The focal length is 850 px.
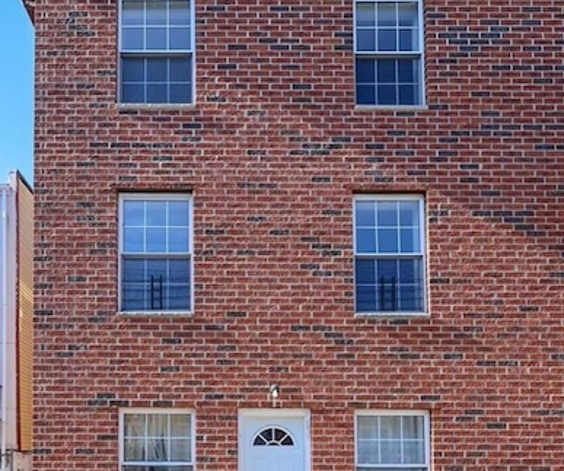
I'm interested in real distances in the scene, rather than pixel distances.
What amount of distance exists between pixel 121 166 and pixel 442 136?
4438 mm

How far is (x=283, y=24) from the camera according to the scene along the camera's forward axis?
471 inches

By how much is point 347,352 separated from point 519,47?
488 centimetres

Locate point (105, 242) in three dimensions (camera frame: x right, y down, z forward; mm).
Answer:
(-2398, 99, 11471)

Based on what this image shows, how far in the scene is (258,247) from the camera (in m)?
11.6

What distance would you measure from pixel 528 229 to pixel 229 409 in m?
4.72

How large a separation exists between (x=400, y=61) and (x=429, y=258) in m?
2.82

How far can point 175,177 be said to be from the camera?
11636 mm

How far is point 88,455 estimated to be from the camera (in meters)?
11.0

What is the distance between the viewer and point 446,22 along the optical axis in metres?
12.1

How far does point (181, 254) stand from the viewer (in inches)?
454

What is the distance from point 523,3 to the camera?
12187 millimetres

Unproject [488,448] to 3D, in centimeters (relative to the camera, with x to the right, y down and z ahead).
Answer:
(271, 280, 1138)

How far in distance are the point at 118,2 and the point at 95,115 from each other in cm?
168

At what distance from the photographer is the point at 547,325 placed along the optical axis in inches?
460

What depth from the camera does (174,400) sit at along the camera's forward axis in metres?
11.2

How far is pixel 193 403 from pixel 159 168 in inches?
126

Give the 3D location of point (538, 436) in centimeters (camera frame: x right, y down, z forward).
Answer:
(337, 265, 1145)
